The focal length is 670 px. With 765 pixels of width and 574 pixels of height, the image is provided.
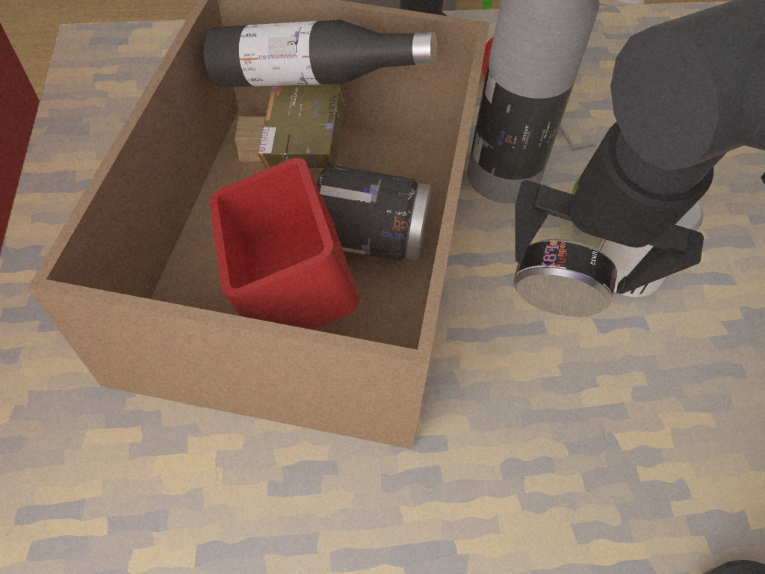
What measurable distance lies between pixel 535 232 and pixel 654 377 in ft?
0.803

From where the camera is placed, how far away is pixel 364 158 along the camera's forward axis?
0.805 meters

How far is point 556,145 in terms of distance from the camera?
832 millimetres

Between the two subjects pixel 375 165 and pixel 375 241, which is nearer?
pixel 375 241

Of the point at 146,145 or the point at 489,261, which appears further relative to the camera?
the point at 489,261

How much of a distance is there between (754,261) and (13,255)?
0.807m

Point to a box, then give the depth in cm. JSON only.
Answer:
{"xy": [302, 125], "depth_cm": 67.9}

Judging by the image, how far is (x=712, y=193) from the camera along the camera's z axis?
0.796 m

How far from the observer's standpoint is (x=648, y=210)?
1.336ft

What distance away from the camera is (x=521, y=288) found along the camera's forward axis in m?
0.592

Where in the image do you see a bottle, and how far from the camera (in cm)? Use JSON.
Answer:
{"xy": [308, 53], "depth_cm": 64.4}

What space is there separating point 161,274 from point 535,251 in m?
0.386

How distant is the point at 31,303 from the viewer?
68.2 centimetres

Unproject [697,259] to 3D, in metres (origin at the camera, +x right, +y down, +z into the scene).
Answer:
(0.227, -0.020, 0.483)

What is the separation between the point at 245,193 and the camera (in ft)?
2.038

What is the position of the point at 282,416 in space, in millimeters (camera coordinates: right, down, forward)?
(-90, 117, 607)

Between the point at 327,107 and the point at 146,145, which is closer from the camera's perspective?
the point at 146,145

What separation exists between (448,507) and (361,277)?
0.251 meters

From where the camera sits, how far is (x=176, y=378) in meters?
0.581
